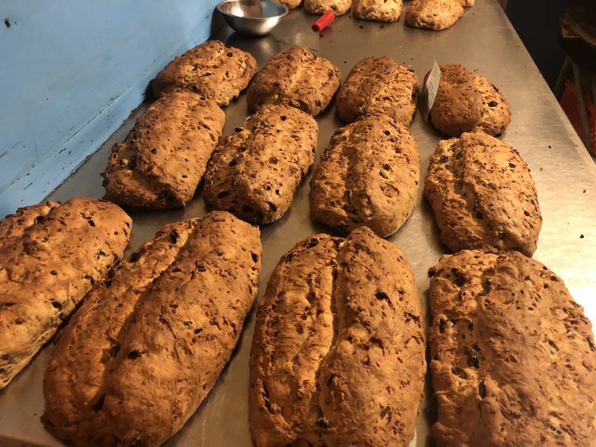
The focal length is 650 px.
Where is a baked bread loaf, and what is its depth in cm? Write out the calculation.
Location: (153, 334)
Endpoints: (69, 439), (246, 223)
Apparent size = √((246 - 69)² + (439 - 223)²) = 279 px
Physical size ≈ 26.0 cm
Distance from the camera = focal length × physical size / apparent size = 650 × 26.0 / 279 = 60.6 cm
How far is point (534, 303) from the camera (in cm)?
63.2
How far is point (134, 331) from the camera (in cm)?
59.8
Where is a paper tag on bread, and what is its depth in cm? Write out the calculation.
Location: (430, 91)
Endpoints: (425, 122), (436, 63)
Apparent size = √((436 - 425)² + (122 - 63)²) = 60 px
Physical size ≈ 8.3 cm
Distance from the camera = focal length × physical size / apparent size = 650 × 8.3 / 60 = 89.9 cm
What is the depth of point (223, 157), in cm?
79.6
